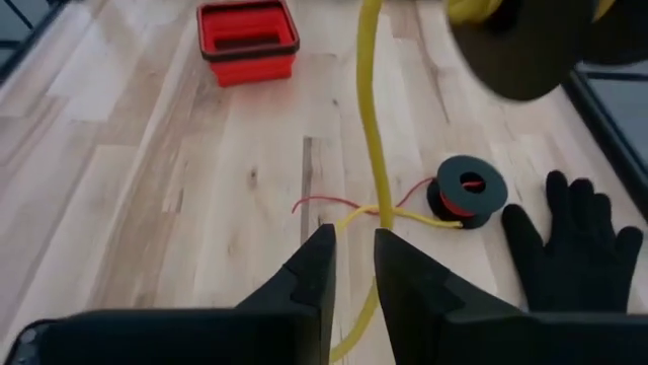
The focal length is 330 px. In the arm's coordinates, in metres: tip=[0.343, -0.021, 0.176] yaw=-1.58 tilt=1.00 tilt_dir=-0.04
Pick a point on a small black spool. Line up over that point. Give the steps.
Small black spool: pixel (478, 199)
Where the gripper would land: (328, 348)
Gap right in the image ≈ 0.137 m
Gap up in the image ≈ 0.120 m
Image right, in the arm's axes = (cos(yaw), sin(yaw)) = (cos(-1.58), sin(-1.58)) = (-0.009, -1.000)
Image up, in the arm's axes = (-sin(yaw), cos(yaw)) = (1.000, -0.009)
Move = gap right * image right + gap up * image up = 0.137 * (-0.009, -1.000) + 0.120 * (1.000, -0.009) = (0.119, -0.138) m
New position = tip + move = (0.343, -0.021) + (0.119, -0.138) = (0.462, -0.159) m
Length of the move = sqrt(0.119^2 + (-0.138)^2) = 0.182 m
Lined up already (within 0.02 m)? 0.182 >= 0.02, so no
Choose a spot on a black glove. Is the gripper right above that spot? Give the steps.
Black glove: pixel (574, 272)
Where the gripper would land: (328, 348)
Gap right in the image ≈ 0.217 m
Gap up in the image ≈ 0.060 m
Image right, in the arm's axes = (cos(yaw), sin(yaw)) = (cos(-1.58), sin(-1.58)) = (-0.009, -1.000)
Image up, in the arm's axes = (-sin(yaw), cos(yaw)) = (1.000, -0.009)
Move = gap right * image right + gap up * image up = 0.217 * (-0.009, -1.000) + 0.060 * (1.000, -0.009) = (0.058, -0.218) m
New position = tip + move = (0.343, -0.021) + (0.058, -0.218) = (0.401, -0.239) m
Length of the move = sqrt(0.058^2 + (-0.218)^2) = 0.226 m
Lined up (within 0.02 m)? 0.226 >= 0.02, so no
